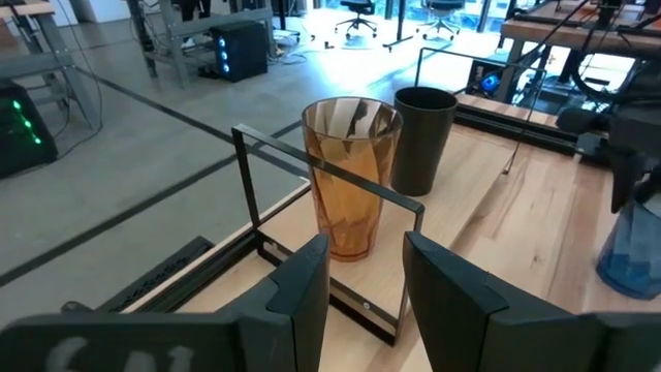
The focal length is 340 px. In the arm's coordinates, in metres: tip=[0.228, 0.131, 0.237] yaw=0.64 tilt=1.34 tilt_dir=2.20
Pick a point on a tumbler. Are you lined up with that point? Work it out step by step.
Tumbler: pixel (349, 222)
Spot straight below the gripper: below the image
Gap right in the image ≈ 0.009 m
Gap up in the image ≈ 0.174 m
Image right, in the arm's axes = (cos(yaw), sin(yaw)) = (cos(0.64), sin(0.64)) = (0.802, 0.597)
Image up, in the arm's axes = (-sin(yaw), cos(yaw)) = (-0.597, 0.802)
Move = gap right * image right + gap up * image up = 0.009 * (0.802, 0.597) + 0.174 * (-0.597, 0.802) = (-0.097, 0.145) m
New position = tip + move = (0.228, 0.131) + (-0.097, 0.145) = (0.131, 0.276) m
Distance to move = sqrt((-0.097)^2 + 0.145^2) = 0.174 m
Lined up (within 0.02 m)? 0.174 >= 0.02, so no
